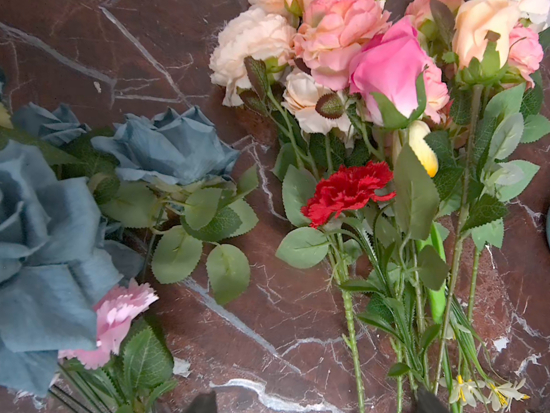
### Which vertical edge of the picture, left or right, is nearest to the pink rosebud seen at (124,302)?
left

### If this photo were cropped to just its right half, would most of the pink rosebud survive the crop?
no

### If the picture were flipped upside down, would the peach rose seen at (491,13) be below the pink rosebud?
yes

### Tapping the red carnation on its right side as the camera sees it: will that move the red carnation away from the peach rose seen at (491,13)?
yes

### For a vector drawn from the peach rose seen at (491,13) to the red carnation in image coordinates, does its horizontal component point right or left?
left

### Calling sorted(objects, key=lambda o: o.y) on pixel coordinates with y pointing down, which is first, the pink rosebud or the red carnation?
the red carnation

